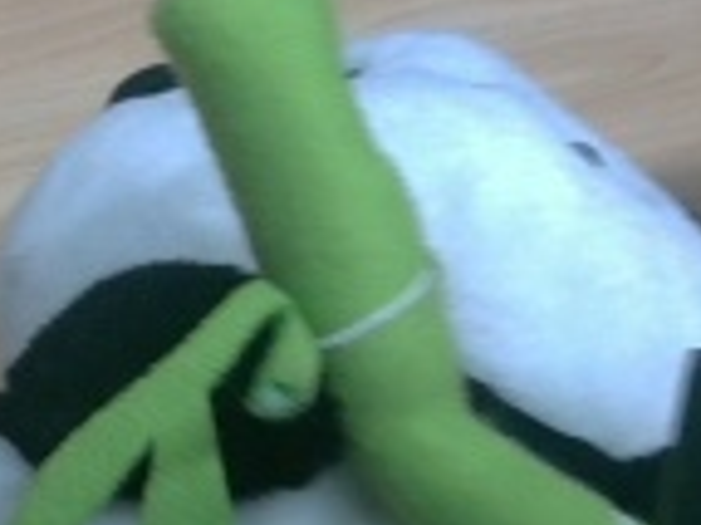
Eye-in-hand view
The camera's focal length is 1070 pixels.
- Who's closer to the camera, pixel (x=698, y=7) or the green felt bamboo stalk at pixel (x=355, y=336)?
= green felt bamboo stalk at pixel (x=355, y=336)
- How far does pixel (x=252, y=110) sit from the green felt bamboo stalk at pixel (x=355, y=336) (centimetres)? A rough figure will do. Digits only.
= 3
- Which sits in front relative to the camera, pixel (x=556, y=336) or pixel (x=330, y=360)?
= pixel (x=330, y=360)
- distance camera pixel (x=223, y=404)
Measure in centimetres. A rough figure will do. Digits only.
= 12
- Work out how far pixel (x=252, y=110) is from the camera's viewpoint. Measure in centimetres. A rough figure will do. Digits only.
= 12
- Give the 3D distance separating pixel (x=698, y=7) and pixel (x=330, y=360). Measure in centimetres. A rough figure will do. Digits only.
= 39
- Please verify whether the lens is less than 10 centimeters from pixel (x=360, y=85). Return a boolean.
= false
